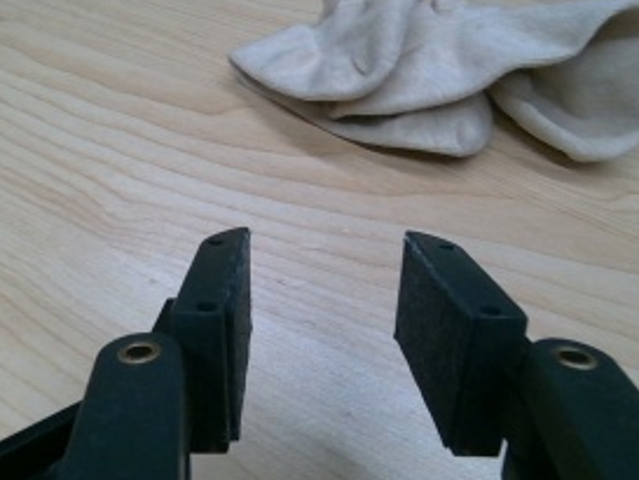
Comparing the surface at (52, 69) and the surface at (148, 254), the smaller distance from the camera belongs to the surface at (148, 254).
Depth-wise, the surface at (394, 99) exceeds the surface at (481, 422) by 0.11 m.
Between the surface at (228, 331) and the surface at (275, 155), the greater distance from the camera belongs to the surface at (275, 155).
The real-world distance between the surface at (481, 422) and the surface at (275, 155) is approximately 0.14 m.
The distance between the camera and the surface at (214, 129) comes out to 0.20 m.
The distance from the surface at (52, 69) to the surface at (228, 331) is 0.20 m.
